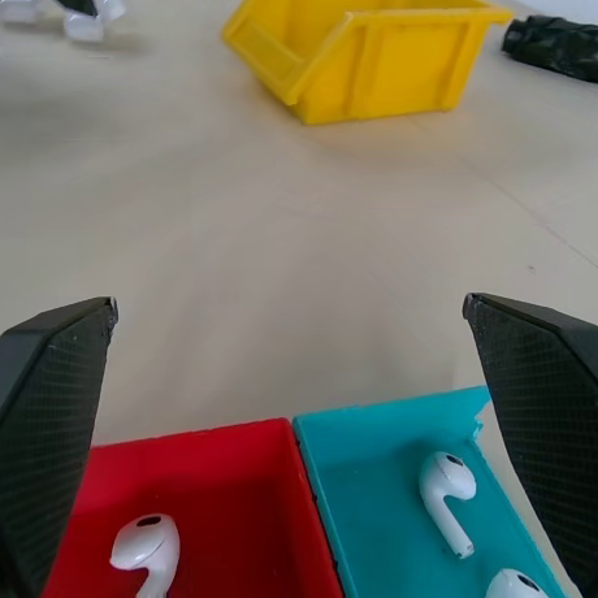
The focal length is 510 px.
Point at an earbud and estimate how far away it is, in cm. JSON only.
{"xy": [147, 542], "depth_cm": 14.3}
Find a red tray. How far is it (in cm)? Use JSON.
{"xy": [233, 488], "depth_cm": 16.8}
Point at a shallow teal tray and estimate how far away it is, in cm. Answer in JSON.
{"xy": [363, 454], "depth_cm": 18.1}
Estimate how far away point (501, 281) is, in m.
0.259
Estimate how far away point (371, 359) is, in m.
0.211
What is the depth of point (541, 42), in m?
0.494
